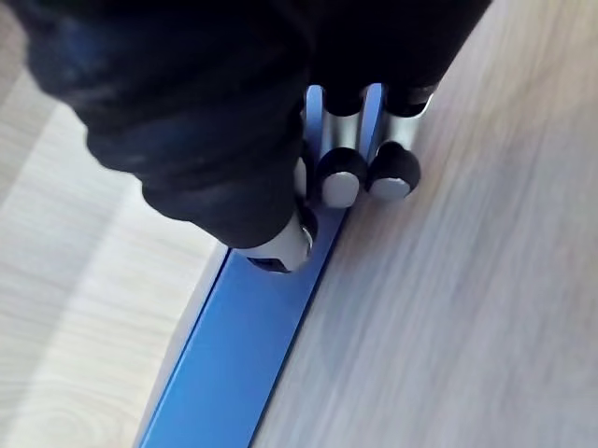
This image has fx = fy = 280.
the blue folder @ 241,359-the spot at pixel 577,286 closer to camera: spot at pixel 577,286
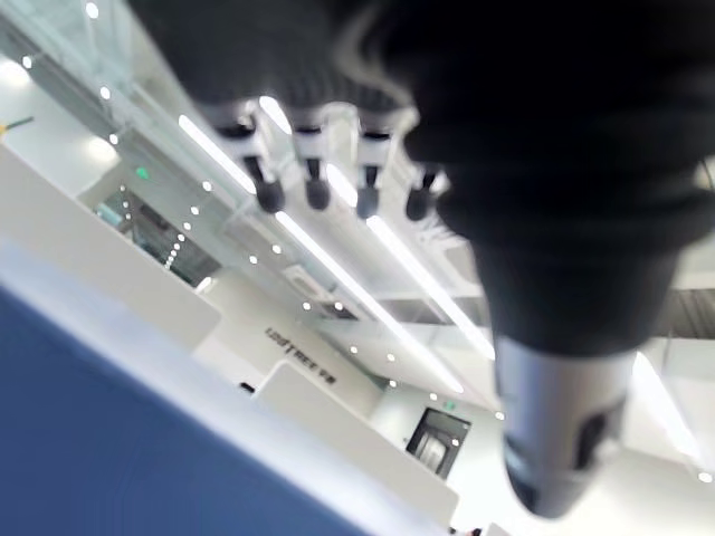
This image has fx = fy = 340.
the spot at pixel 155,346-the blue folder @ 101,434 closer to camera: blue folder @ 101,434
